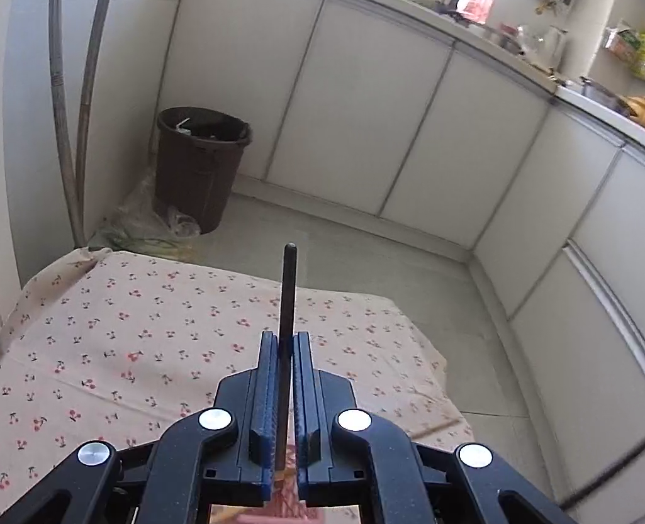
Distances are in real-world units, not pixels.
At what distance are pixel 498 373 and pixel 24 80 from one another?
128.4 centimetres

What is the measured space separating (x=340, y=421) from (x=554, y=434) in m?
0.992

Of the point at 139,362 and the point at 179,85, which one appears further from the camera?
the point at 179,85

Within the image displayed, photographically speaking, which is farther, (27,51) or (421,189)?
(421,189)

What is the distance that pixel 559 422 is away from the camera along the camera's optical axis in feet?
2.537

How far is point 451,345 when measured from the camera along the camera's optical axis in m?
1.064

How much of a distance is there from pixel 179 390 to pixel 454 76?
109.7cm

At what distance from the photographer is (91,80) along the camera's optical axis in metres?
0.465

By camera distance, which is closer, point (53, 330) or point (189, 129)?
point (53, 330)

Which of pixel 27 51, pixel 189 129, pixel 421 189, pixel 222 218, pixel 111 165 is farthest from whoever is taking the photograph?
pixel 421 189

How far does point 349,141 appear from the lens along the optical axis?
115.8 cm

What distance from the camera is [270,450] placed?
7.4 centimetres

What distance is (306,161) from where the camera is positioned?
3.925 ft

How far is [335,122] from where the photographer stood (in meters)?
1.121

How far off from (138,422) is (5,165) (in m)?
0.418

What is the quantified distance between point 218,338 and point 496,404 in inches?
32.03

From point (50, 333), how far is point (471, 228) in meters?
1.326

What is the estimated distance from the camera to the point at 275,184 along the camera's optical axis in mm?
1248

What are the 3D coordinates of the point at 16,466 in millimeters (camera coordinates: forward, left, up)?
(243, 283, -201)

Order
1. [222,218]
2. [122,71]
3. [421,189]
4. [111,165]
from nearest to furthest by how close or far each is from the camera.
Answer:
[122,71] → [111,165] → [222,218] → [421,189]

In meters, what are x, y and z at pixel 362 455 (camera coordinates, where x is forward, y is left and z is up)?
(0.074, -0.009, -0.040)

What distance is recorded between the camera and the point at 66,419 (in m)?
0.309

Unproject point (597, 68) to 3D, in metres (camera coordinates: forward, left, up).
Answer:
(1.157, -1.166, 0.774)
